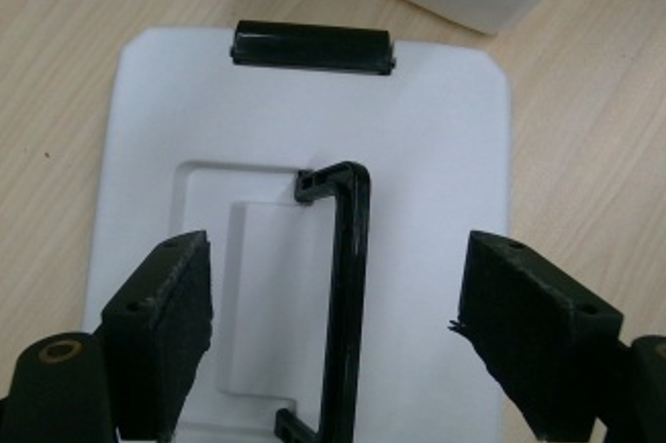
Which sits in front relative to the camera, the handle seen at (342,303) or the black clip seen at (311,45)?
the handle

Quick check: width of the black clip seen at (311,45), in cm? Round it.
roughly 2 centimetres

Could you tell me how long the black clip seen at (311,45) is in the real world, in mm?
roughly 69 millimetres

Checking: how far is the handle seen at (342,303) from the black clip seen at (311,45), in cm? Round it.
roughly 11 centimetres

